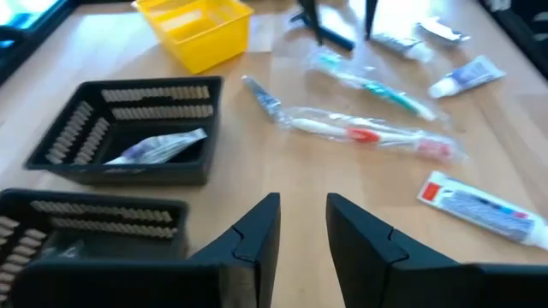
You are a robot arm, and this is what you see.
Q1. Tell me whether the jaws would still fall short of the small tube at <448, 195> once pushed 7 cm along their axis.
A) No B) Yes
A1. B

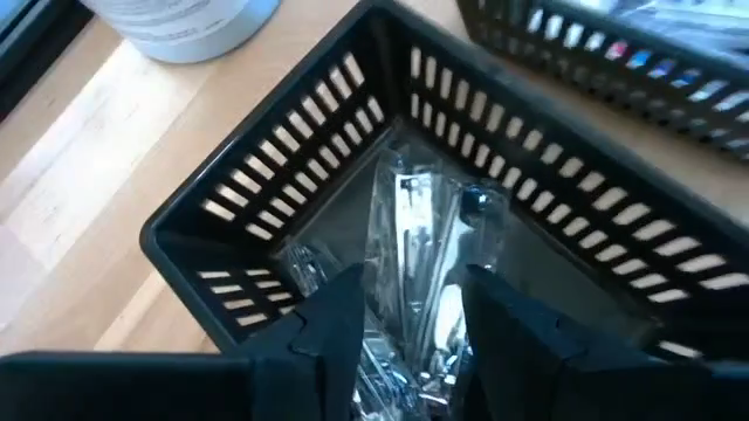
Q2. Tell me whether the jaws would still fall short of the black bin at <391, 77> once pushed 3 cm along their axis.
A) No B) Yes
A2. B

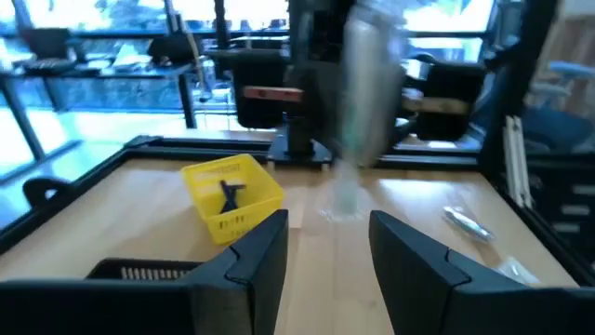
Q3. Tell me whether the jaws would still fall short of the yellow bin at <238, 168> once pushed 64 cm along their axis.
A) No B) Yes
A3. A

